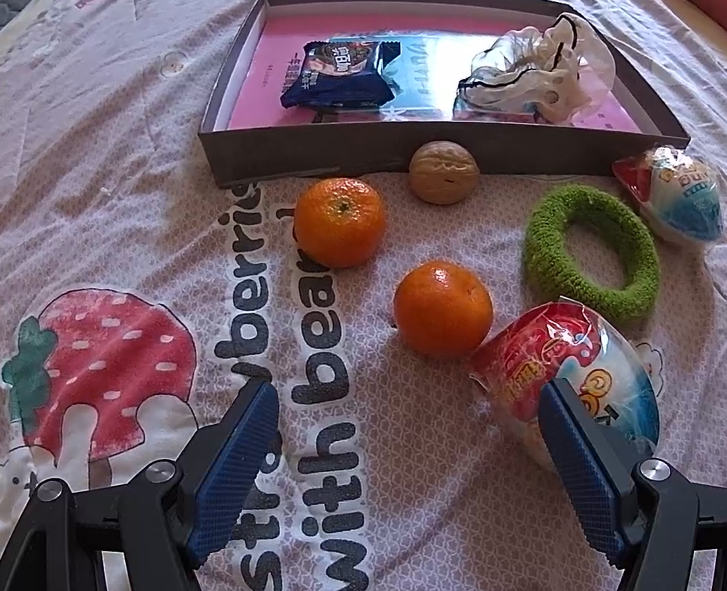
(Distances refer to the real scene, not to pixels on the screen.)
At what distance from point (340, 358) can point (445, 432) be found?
0.050 meters

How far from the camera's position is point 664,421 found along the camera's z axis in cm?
14.9

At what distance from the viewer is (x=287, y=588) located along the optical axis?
123 millimetres

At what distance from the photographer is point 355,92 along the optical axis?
233mm

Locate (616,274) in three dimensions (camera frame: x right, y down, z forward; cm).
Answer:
(12.5, -0.9, 18.4)

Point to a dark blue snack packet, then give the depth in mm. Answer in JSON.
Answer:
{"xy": [340, 73], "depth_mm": 230}

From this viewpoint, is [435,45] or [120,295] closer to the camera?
[120,295]

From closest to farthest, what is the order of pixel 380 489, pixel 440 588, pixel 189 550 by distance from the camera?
pixel 189 550
pixel 440 588
pixel 380 489

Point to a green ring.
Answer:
(591,252)

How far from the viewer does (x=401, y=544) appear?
5.22 inches

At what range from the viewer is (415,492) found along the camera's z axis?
144 millimetres

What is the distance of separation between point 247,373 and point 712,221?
233 millimetres

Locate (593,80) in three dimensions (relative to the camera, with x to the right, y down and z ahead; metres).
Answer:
(0.139, -0.133, 0.209)

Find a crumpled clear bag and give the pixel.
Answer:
[533, 73]

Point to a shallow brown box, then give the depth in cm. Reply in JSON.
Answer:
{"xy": [351, 152], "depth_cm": 21.0}

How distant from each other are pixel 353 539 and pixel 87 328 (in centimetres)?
14.5

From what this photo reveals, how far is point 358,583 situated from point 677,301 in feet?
0.652

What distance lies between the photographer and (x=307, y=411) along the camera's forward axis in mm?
157

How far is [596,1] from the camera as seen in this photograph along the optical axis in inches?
14.91

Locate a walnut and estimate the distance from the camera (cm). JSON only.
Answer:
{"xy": [443, 173], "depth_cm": 19.2}

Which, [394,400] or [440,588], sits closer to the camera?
[440,588]

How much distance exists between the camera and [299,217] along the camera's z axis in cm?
17.8
